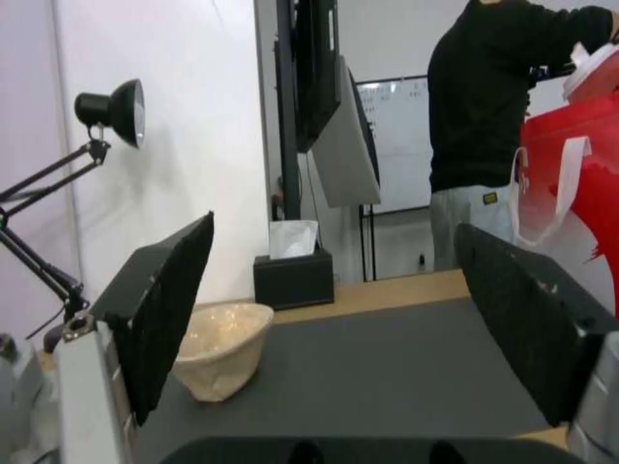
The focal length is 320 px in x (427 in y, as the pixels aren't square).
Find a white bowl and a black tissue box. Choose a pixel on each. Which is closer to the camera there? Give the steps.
White bowl: at (220, 352), depth ≈ 40.0 cm
Black tissue box: at (295, 282), depth ≈ 78.4 cm
Comparison: 40.0 < 78.4
Closer: white bowl
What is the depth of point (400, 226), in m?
3.246
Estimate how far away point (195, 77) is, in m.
0.898
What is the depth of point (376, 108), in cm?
299.3
